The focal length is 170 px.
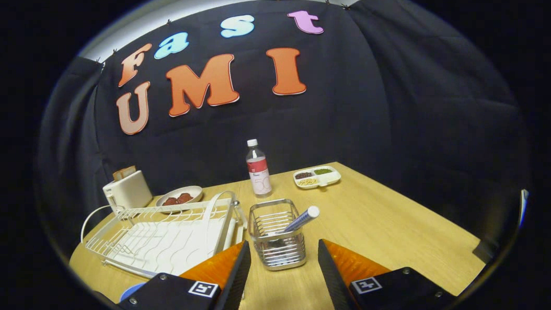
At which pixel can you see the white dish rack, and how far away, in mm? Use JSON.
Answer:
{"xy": [165, 234], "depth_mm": 328}

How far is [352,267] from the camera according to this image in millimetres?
79

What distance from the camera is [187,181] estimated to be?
2.419 feet

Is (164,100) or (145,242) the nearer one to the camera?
(145,242)

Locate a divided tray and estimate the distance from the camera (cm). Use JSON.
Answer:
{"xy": [317, 176], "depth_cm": 53.7}

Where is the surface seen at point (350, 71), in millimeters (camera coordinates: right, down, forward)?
(372, -503, 716)

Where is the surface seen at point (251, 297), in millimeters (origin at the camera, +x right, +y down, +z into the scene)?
(-38, 228, 158)

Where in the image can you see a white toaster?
[127,190]

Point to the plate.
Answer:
(130, 290)

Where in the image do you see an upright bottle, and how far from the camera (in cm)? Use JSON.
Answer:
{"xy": [257, 169], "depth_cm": 48.2}

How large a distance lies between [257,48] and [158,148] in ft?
2.35

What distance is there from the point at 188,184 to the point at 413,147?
3.669 feet

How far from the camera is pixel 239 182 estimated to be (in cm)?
67.4

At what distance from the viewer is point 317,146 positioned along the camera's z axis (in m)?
0.78

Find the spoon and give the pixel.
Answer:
[300, 220]

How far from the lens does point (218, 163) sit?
0.74 meters

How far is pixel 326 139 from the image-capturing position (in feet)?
2.54

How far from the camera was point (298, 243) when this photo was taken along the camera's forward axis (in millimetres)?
198

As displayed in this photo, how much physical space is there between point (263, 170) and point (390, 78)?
842 millimetres

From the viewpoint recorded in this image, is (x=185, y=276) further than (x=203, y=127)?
No

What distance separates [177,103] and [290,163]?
0.63m

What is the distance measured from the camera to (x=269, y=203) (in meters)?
0.27

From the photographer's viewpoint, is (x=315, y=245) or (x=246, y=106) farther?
(x=246, y=106)
